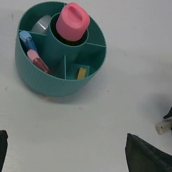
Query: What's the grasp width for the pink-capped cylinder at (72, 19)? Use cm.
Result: about 4.2 centimetres
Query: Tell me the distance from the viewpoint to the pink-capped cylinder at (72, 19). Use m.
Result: about 0.294 metres
